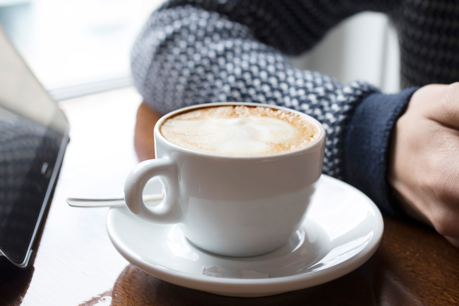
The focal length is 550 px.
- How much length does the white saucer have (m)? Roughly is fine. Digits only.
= 0.14
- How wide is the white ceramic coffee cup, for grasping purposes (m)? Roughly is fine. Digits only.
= 0.10
